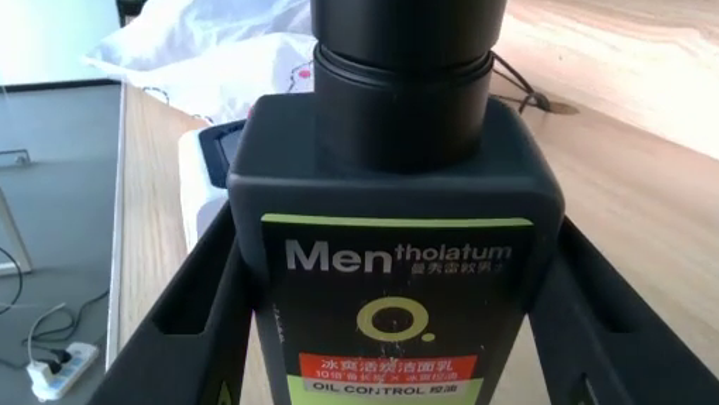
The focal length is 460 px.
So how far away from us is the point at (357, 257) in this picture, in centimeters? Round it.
9
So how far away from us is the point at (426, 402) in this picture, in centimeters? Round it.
12
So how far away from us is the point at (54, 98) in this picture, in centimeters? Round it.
294
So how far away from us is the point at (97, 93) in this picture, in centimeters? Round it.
304
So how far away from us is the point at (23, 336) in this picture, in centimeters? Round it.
126
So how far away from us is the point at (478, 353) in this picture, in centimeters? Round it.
11
